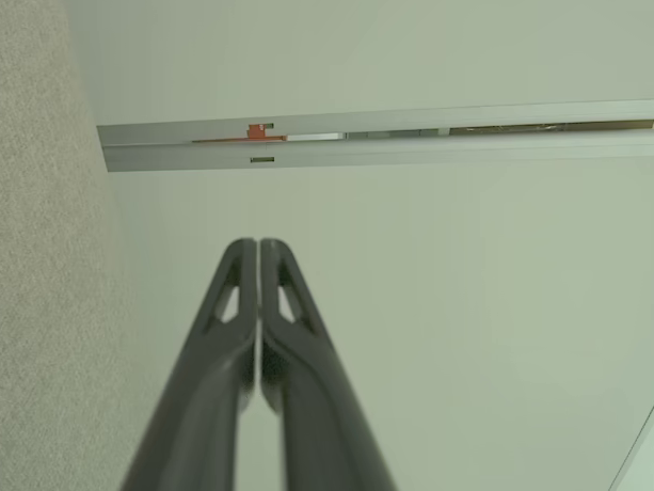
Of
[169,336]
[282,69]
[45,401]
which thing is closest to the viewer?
[45,401]

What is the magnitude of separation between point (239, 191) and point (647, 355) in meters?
0.77

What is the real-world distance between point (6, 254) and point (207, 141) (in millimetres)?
505

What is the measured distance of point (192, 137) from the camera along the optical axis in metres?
0.72

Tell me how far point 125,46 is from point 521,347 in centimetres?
81.2

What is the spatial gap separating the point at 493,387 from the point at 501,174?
43.5cm

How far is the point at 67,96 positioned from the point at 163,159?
412mm

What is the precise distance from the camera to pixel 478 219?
82.8 cm

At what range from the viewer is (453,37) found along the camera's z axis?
0.69m

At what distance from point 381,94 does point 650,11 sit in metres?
0.34

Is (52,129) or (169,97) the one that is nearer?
(52,129)

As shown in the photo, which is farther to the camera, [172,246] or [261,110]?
[172,246]

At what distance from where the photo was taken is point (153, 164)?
2.407ft

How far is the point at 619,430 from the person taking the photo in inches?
43.20

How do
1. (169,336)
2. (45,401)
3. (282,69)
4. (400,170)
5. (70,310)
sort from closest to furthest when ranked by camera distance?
(45,401)
(70,310)
(282,69)
(400,170)
(169,336)

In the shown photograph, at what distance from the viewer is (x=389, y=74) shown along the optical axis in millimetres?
699

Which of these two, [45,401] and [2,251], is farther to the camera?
[45,401]

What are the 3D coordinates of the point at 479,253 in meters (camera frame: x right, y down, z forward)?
(0.234, 0.011, 0.863)

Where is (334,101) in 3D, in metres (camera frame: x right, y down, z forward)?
(0.009, -0.196, 0.711)

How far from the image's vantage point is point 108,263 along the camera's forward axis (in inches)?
15.46

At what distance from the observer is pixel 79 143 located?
34.0 centimetres

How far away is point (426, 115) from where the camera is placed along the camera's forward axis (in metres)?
0.73

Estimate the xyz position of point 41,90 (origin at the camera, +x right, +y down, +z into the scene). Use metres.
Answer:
(-0.170, -0.093, 0.283)
